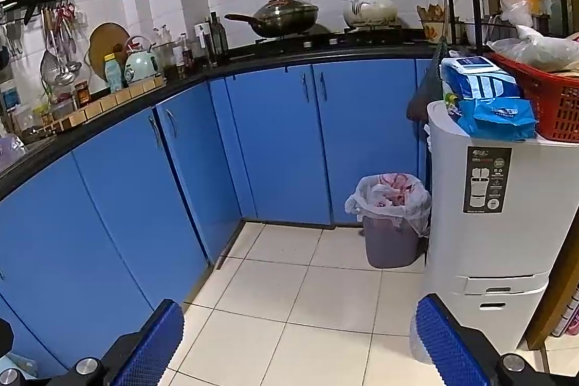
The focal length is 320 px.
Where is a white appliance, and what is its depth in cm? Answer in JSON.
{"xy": [504, 200], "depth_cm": 48.7}
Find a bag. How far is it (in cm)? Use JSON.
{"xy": [504, 119], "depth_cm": 38.8}
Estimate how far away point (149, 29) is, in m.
1.362
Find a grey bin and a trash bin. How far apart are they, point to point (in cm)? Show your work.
Grey bin: at (390, 242), depth ≈ 112.7 cm
Trash bin: at (392, 205), depth ≈ 108.2 cm
Offset in the image plane ≈ 13.7 cm
Depth offset = 112.7 − 108.2 = 4.5 cm
Total distance = √(offset in the image plane² + depth offset²) = √(13.7² + 4.5²) = 14.4 cm
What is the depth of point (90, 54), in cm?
110.5
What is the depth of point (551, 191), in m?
0.446
